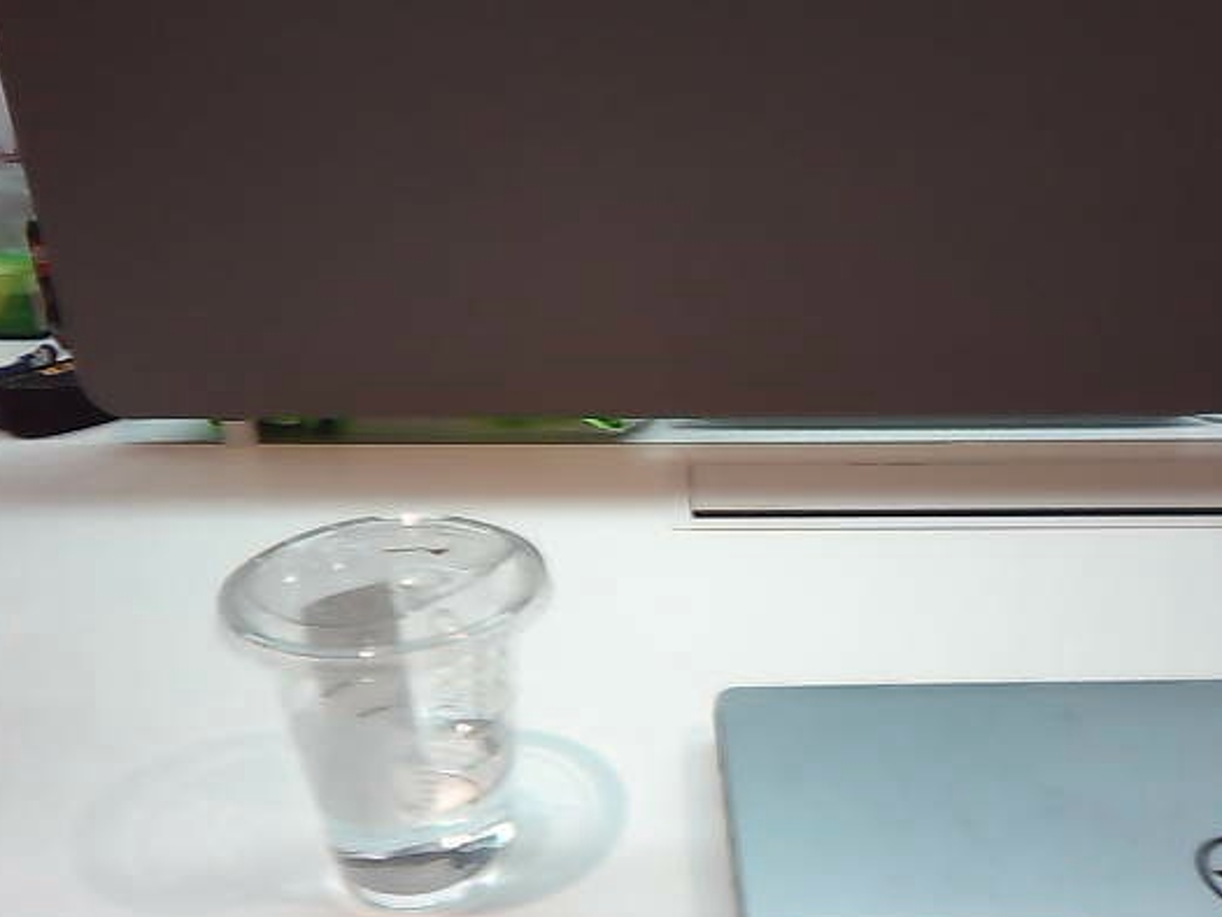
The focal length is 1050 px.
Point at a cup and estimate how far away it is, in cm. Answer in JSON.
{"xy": [382, 617], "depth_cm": 30.4}
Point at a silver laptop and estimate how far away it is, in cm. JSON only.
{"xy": [1199, 825], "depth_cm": 34.4}
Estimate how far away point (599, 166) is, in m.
0.650
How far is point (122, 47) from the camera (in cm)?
62.0
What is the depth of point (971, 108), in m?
0.635
